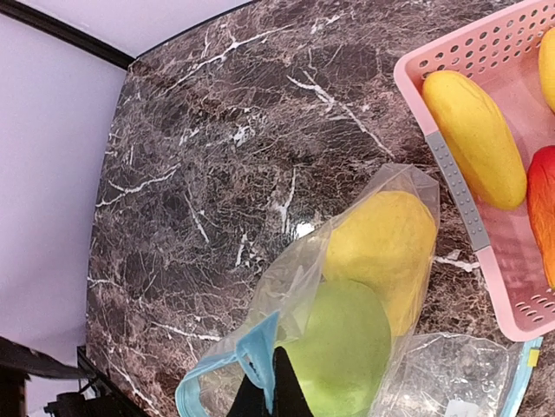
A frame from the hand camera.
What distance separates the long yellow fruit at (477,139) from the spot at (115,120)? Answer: 660 mm
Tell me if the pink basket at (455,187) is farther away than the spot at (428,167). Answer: No
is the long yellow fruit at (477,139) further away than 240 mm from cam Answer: No
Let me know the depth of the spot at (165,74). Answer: 500 mm
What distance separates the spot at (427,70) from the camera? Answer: 194 mm
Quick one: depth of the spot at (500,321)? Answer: 129 mm
